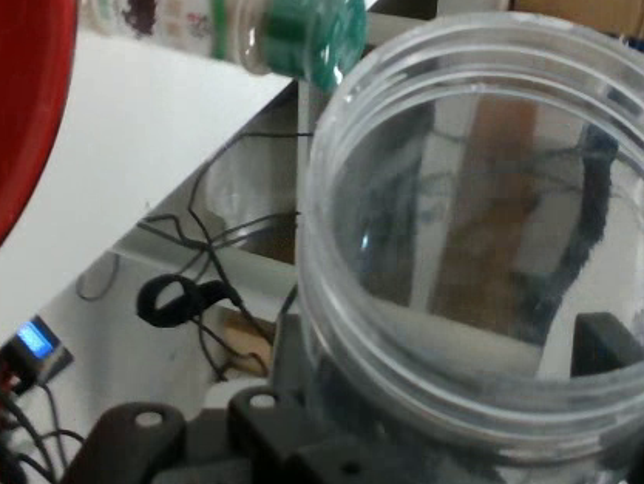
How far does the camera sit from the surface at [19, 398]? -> Around 74.5 centimeters.
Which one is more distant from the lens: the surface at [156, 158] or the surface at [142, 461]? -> The surface at [156, 158] is the more distant one.
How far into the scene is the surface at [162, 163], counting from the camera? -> It's 42.1 centimeters away.
